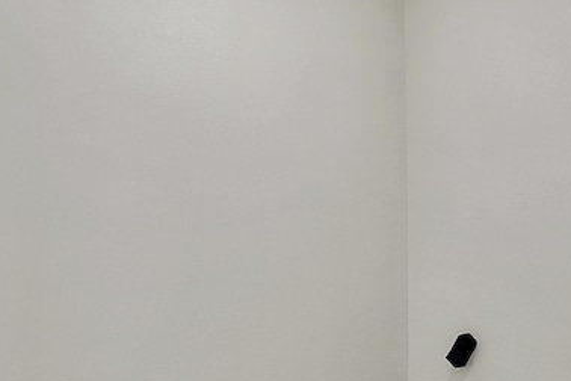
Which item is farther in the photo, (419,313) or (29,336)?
(419,313)

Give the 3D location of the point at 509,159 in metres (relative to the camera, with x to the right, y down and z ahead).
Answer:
(0.85, -0.11, 1.98)

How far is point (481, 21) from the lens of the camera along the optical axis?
2.14 meters

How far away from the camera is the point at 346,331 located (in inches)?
88.8

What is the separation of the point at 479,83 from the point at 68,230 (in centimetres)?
164

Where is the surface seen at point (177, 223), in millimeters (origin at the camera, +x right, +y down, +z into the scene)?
(-394, 123, 1925)

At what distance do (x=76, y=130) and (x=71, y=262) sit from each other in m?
0.44

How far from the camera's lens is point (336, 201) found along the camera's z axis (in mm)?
2275

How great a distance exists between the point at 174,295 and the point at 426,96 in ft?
4.59

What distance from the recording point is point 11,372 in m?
1.64

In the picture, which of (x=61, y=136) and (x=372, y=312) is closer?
(x=61, y=136)

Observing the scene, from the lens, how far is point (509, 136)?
6.51 feet

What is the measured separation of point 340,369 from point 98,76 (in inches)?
59.3

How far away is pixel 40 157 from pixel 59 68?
0.30 meters

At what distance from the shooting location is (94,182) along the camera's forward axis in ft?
5.92

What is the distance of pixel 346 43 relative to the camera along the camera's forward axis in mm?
2362

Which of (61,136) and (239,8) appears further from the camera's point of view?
(239,8)

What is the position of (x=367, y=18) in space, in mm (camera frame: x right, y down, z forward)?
(373, -764, 2428)

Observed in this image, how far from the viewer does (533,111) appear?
1.90 meters

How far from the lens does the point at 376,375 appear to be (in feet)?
7.59

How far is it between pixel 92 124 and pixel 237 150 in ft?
1.75
